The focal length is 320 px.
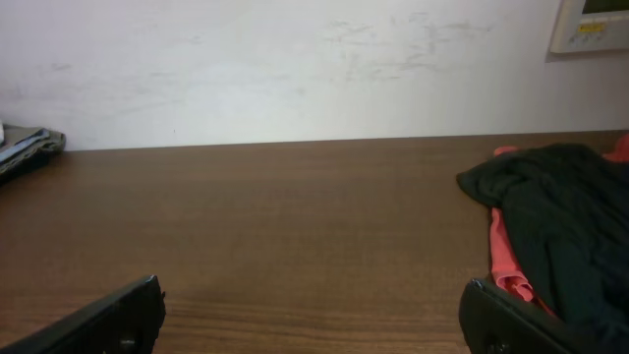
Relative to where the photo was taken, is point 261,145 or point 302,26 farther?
point 261,145

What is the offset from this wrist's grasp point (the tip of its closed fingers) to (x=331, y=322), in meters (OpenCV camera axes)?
(0.018, 0.092, 0.181)

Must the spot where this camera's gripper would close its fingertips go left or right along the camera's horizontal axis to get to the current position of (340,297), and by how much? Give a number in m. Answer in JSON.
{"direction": "right", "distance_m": 0.027}

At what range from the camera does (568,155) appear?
1.431 ft

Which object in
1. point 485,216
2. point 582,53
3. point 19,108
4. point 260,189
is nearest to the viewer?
point 485,216

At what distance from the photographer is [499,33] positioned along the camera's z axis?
52.3 centimetres

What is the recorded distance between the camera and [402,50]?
55.0 centimetres

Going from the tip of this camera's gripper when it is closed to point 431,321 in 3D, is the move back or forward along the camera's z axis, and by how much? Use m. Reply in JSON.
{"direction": "forward", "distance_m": 0.175}

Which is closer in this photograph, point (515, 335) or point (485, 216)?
point (515, 335)

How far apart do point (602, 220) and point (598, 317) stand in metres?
0.127

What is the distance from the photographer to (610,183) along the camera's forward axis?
372mm

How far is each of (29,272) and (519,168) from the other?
611mm

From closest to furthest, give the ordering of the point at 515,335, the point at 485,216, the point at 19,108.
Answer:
the point at 515,335 → the point at 485,216 → the point at 19,108

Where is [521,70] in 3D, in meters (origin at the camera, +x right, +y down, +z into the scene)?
(0.363, -0.183, 0.547)

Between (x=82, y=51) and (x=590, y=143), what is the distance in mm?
917

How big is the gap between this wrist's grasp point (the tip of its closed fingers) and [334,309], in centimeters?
21.1

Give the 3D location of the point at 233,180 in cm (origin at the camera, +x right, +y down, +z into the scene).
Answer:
(-12.7, 0.7, 51.6)

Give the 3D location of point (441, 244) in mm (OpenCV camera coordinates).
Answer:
(143, 75, 349)

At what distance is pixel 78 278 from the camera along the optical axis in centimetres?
34.6

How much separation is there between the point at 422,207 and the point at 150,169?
466 millimetres

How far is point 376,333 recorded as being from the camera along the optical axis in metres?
0.263

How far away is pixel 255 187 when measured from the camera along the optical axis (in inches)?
19.36

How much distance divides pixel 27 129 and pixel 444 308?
0.825 meters

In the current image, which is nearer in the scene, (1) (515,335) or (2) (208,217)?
(1) (515,335)

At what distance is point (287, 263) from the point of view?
1.126ft

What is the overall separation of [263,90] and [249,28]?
0.110 meters

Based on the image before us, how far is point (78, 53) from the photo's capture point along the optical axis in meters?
0.590
